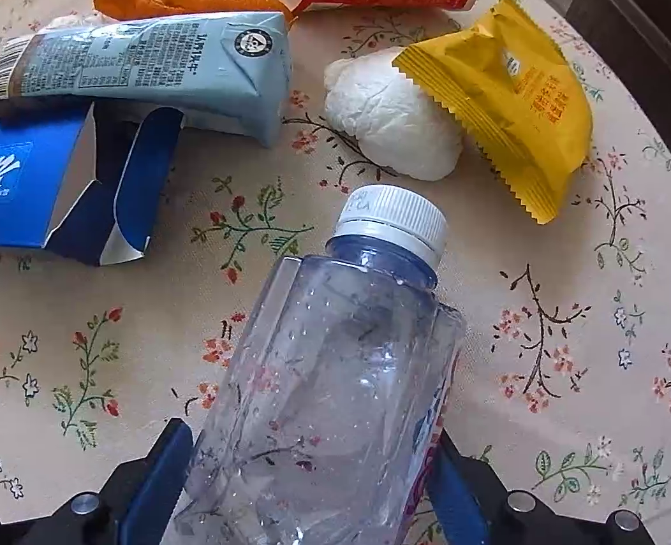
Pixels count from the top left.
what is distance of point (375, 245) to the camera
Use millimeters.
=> 96 mm
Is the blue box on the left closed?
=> No, the blue box is open at one end.
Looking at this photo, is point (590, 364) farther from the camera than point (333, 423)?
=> yes
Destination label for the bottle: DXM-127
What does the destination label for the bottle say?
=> DXM-127
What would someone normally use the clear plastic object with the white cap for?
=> It is normally used to hold a drink or another liquid.
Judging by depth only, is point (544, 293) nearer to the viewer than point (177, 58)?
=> no
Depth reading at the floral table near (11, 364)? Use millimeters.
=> 118 mm
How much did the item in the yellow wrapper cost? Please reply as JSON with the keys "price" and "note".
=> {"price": null, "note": "The photo can't show what it cost."}
